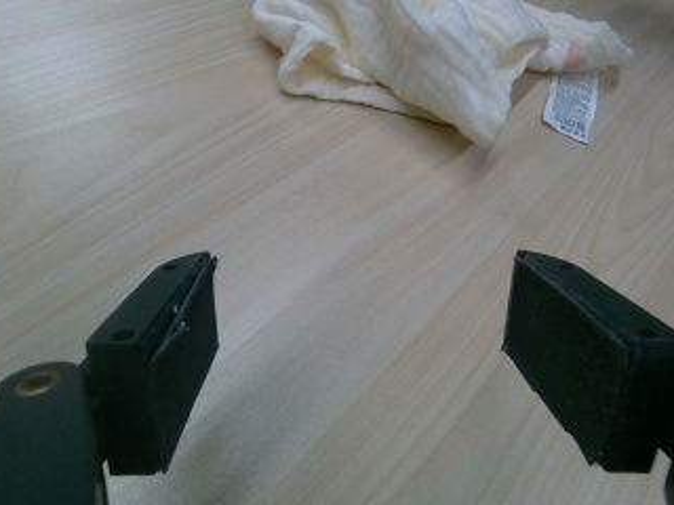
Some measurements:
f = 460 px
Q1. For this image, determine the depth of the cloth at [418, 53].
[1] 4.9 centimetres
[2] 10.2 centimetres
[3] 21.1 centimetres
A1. [3] 21.1 centimetres

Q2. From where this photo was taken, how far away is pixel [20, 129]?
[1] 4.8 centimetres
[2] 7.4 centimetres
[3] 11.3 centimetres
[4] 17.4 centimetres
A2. [4] 17.4 centimetres

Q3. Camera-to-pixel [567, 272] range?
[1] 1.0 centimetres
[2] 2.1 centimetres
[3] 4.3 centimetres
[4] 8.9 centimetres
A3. [4] 8.9 centimetres

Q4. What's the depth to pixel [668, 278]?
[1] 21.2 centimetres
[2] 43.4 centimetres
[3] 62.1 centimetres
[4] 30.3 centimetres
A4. [1] 21.2 centimetres

